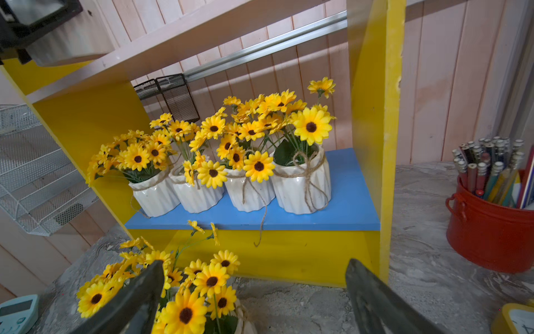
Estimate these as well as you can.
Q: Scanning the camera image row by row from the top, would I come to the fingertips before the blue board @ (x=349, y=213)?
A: no
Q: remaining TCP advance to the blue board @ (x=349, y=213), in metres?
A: 0.148 metres
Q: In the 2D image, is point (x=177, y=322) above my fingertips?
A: no
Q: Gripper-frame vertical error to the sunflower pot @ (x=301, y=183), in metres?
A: down: 0.051 metres
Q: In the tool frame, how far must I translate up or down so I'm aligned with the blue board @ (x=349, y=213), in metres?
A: down: 0.090 metres
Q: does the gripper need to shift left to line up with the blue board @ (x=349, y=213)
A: no
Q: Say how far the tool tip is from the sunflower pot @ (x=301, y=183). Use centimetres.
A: 17.9 centimetres
